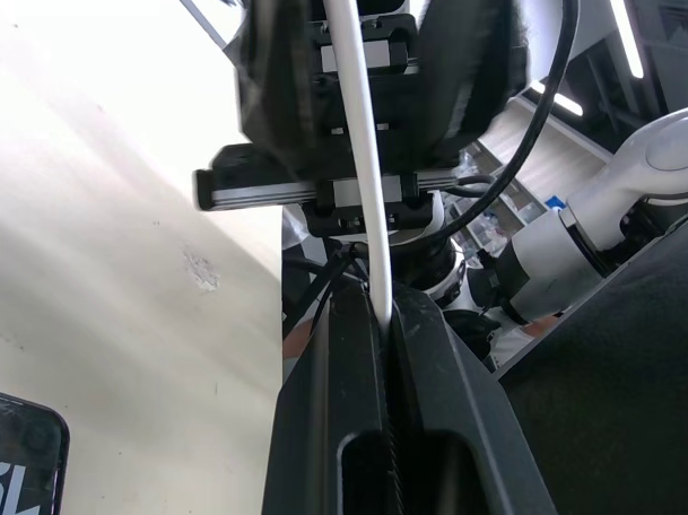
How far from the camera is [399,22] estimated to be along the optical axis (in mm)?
130

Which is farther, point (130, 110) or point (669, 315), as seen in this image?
point (130, 110)

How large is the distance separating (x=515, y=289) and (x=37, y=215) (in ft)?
0.919

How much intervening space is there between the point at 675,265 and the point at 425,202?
0.143 metres

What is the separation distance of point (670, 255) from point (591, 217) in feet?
0.212

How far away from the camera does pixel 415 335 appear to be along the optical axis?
0.070 m

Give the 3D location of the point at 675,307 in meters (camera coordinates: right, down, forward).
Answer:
(0.143, 0.022, 0.191)

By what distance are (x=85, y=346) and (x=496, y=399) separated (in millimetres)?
150

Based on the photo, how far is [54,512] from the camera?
117 millimetres

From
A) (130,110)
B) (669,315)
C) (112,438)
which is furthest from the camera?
(130,110)

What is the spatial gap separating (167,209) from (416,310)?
206 mm

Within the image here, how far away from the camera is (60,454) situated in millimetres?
124

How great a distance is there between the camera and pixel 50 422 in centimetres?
12.6

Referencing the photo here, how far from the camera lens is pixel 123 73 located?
0.907ft

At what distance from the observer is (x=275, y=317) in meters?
0.286

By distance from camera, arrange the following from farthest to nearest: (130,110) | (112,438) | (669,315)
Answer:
(130,110)
(669,315)
(112,438)

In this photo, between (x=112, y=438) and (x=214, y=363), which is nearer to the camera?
(x=112, y=438)

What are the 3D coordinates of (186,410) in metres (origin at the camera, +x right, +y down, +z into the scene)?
(-0.065, 0.064, 0.184)

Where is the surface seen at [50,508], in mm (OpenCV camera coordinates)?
(-78, 67, 116)

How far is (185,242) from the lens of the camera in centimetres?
24.5

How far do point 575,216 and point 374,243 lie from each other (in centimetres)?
24.9

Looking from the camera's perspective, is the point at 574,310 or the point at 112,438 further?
the point at 574,310

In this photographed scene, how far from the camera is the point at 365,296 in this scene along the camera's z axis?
7.9 centimetres
